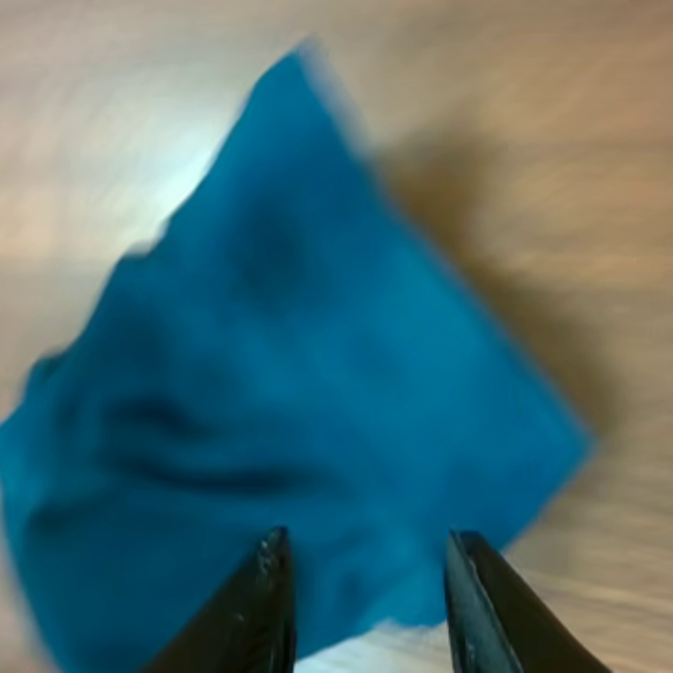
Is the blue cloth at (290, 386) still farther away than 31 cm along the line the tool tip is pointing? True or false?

False

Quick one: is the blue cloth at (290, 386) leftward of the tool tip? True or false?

True

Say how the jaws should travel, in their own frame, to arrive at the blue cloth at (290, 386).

Left: 4.1 cm, down: 5.7 cm and forward: 15.6 cm

